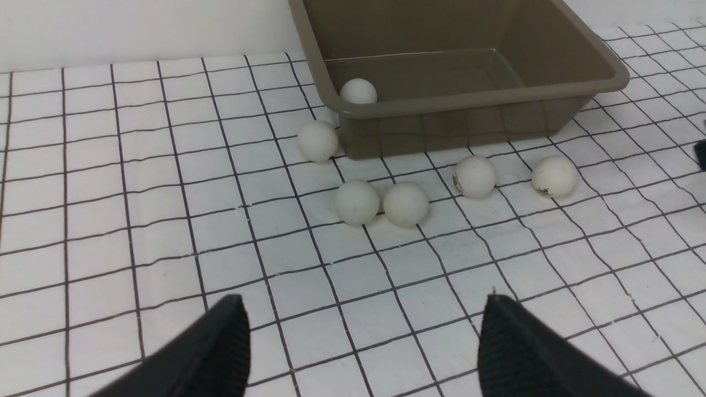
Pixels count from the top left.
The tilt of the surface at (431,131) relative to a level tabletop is 74°.
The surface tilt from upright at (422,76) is 90°.
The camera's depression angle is 49°.
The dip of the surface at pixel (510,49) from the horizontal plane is 79°.
